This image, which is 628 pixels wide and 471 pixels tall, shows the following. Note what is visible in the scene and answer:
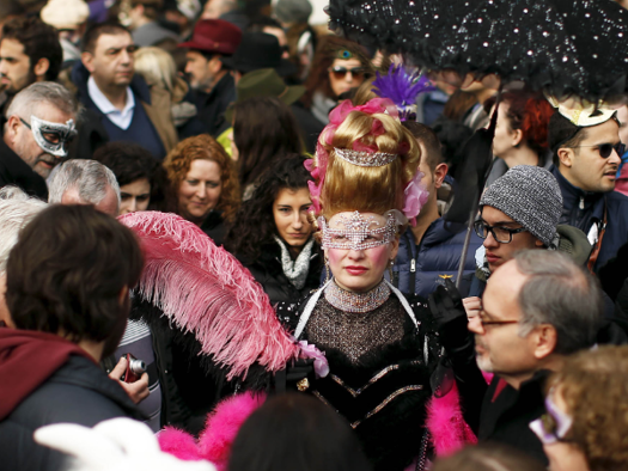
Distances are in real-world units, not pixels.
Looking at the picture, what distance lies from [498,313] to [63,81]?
7953 mm

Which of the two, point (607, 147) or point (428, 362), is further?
point (607, 147)

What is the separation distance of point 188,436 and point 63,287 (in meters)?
1.56

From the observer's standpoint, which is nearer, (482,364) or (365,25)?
(482,364)

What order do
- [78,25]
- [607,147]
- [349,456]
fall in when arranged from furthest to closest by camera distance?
[78,25] → [607,147] → [349,456]

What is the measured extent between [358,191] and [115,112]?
20.2 feet

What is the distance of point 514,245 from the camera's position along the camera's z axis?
22.9ft

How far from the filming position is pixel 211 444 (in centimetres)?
571

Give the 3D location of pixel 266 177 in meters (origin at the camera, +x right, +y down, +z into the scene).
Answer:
(-0.24, -0.29, 8.81)

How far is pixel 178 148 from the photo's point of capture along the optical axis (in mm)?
10079

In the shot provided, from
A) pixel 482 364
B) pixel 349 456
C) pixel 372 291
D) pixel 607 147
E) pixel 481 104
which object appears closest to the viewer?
pixel 349 456

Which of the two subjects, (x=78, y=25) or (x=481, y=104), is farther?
(x=78, y=25)

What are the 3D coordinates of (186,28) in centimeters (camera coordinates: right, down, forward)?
(-146, -237, 2030)

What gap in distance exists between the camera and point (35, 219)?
448cm

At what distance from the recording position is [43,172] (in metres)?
9.06

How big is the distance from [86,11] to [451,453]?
1290cm

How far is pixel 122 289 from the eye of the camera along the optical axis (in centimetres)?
452

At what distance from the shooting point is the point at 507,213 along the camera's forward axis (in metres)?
6.92

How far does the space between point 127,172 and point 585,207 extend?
240 centimetres

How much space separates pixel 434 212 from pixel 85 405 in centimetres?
433

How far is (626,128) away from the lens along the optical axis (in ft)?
32.2

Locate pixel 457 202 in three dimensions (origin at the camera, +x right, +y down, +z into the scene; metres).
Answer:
(0.61, -0.14, 7.49)

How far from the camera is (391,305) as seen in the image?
6721mm
